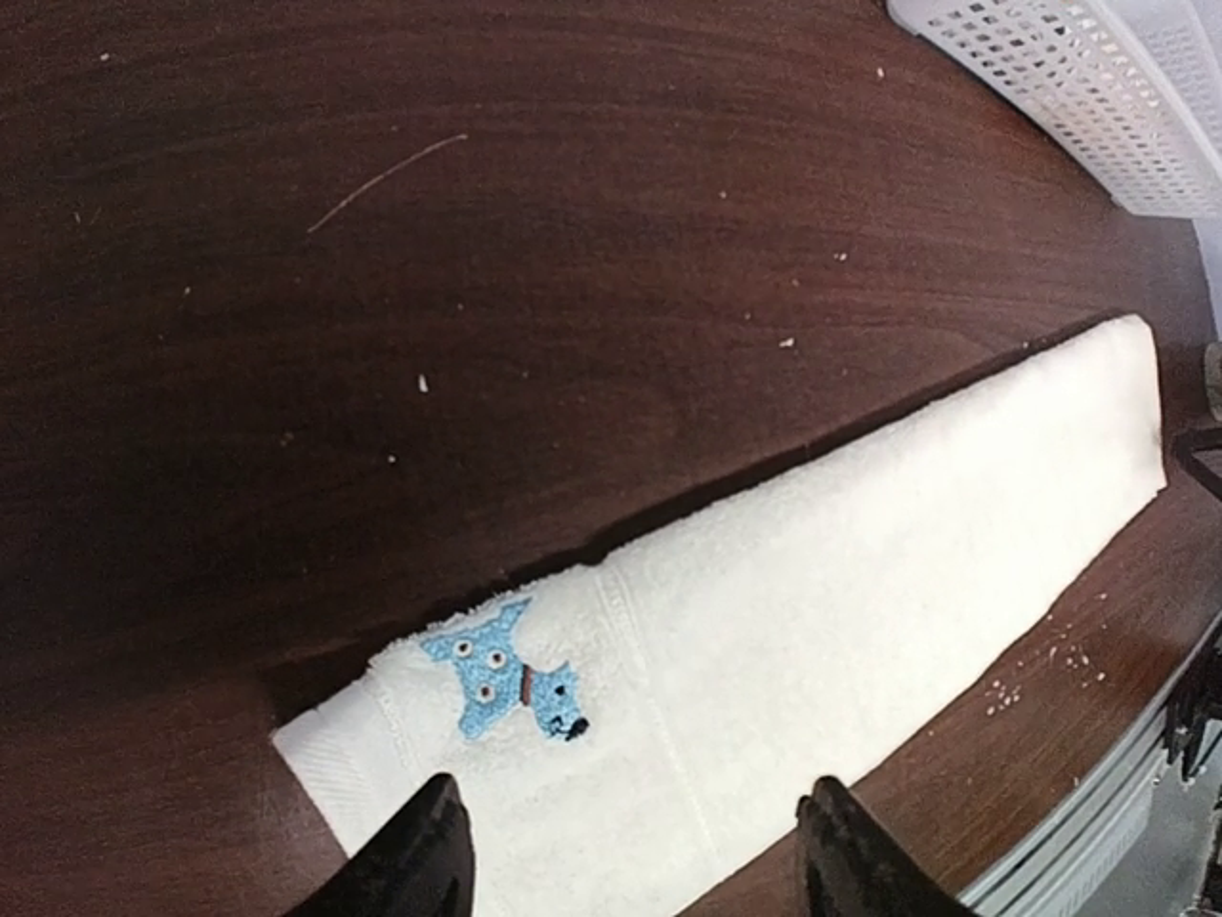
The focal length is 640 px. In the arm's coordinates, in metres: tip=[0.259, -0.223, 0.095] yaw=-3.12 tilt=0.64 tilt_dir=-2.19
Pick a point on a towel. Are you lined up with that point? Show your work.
Towel: at (634, 715)
Spot straight below the gripper: (513, 694)
Error right in the picture: about 0.037 m
Error up in the picture: about -0.010 m
Picture right, in the arm's axes = (cos(yaw), sin(yaw)) = (cos(-3.12), sin(-3.12)) = (-1.000, -0.022)
Picture up, in the arm's axes = (-sin(yaw), cos(yaw)) = (0.022, -1.000)
Move = error right * picture right + error up * picture up = 0.037 * (-1.000, -0.022) + (-0.010) * (0.022, -1.000) = (-0.037, 0.009) m
Target = tip + move = (0.259, -0.223) + (-0.037, 0.009) = (0.222, -0.214) m
Distance to move = sqrt((-0.037)^2 + 0.009^2) = 0.038 m
Lined up (within 0.02 m)? 0.038 >= 0.02, so no
